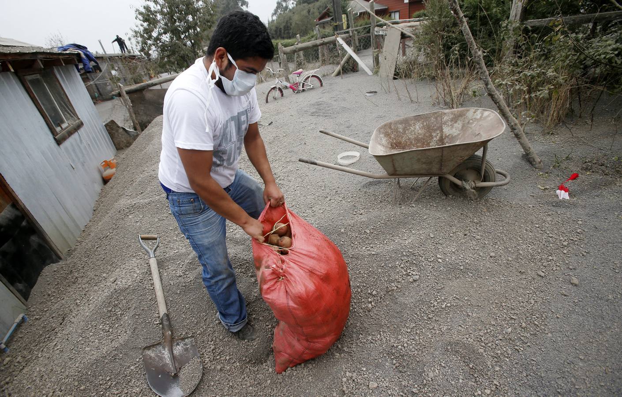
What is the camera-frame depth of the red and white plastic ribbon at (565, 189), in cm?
256.6
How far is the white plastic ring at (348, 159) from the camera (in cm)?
397.5
